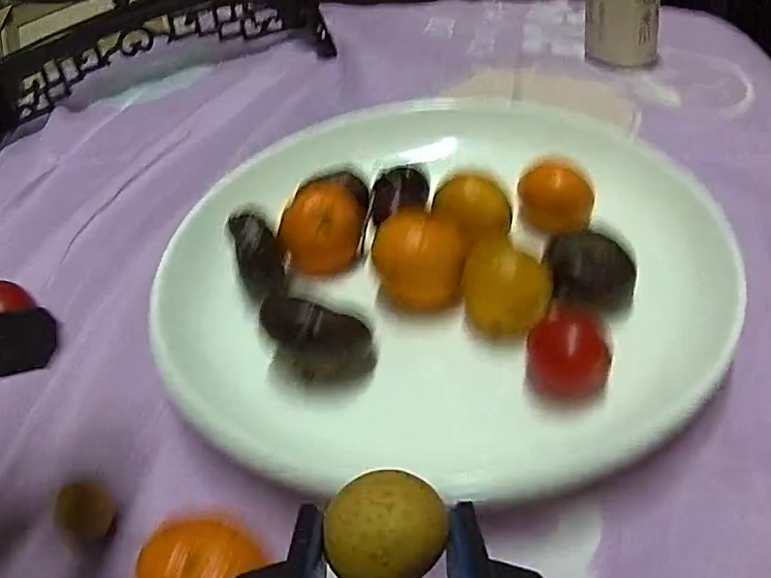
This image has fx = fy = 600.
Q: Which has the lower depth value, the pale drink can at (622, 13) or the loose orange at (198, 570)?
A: the loose orange
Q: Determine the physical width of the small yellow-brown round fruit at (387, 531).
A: 2.5 cm
